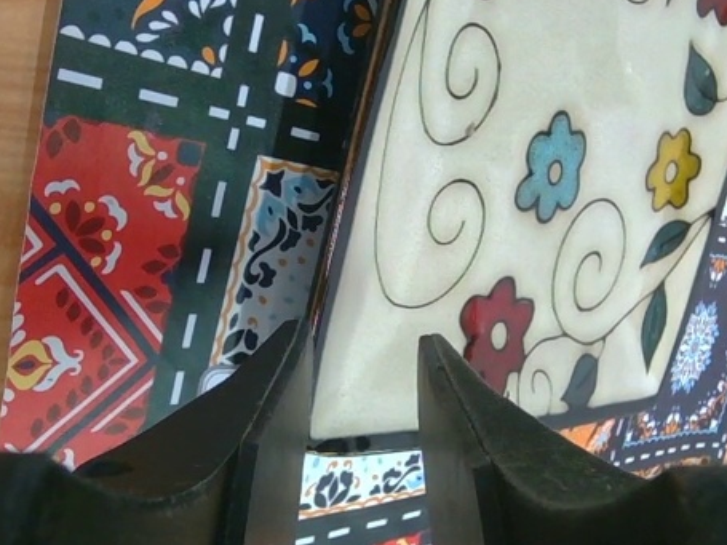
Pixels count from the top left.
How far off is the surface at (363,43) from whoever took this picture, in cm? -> 17.5 centimeters
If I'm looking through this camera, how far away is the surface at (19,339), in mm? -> 139 millimeters
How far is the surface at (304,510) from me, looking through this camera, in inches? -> 8.1 inches
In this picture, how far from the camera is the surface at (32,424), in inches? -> 5.7 inches
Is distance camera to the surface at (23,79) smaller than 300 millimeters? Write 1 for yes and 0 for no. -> 1
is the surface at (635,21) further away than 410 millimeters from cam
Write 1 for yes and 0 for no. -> 0
